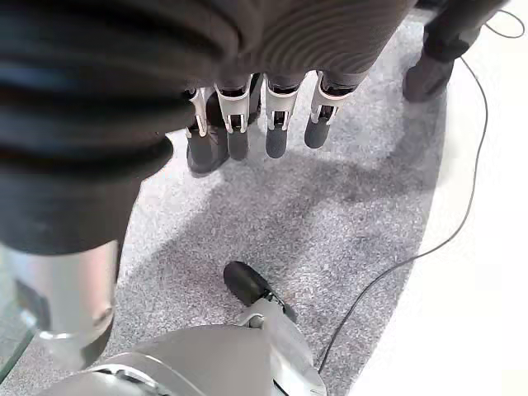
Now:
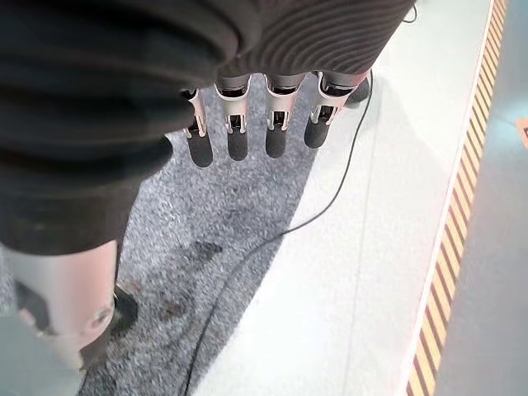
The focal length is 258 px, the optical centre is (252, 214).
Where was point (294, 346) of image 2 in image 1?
[440, 368]
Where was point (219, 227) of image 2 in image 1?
[352, 252]
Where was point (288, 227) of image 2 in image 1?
[417, 252]
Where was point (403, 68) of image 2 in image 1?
[519, 85]
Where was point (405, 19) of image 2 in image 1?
[510, 39]
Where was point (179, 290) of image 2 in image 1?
[325, 305]
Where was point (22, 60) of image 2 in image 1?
on the gripper
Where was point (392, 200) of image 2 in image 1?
out of view
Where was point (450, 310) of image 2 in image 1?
out of view
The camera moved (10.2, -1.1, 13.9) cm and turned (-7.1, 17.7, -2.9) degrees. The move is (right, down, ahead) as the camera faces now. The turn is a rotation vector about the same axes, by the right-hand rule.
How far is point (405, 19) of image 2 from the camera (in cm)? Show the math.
Same point in image 1: (510, 39)
Lens distortion: too large to triangulate
Depth by eye ≈ 91.9 cm
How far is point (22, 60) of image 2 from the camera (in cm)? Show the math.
Same point in image 1: it moves with the camera, so can't triangulate
Depth by eye ≈ 3.3 cm
